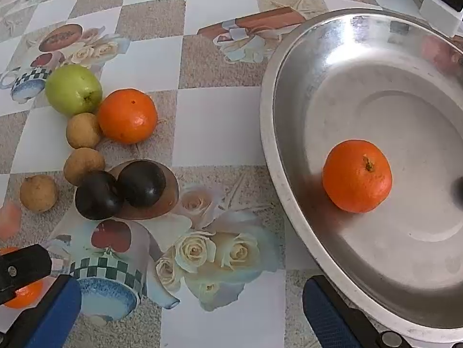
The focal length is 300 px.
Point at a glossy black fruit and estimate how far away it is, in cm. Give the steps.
Position in the image: (99, 199)
Edges: (86, 174), (107, 218)
Span in the image = sqrt((107 - 86)**2 + (218 - 174)**2) = 49 px
Actual span ~ 2.8 cm
Depth = focal length * actual span / span in the image = 300 * 2.8 / 49 = 17.1 cm
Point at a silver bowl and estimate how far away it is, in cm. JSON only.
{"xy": [435, 264], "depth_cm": 13.0}
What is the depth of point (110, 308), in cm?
15.5
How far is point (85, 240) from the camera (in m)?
0.17
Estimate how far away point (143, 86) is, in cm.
20.6
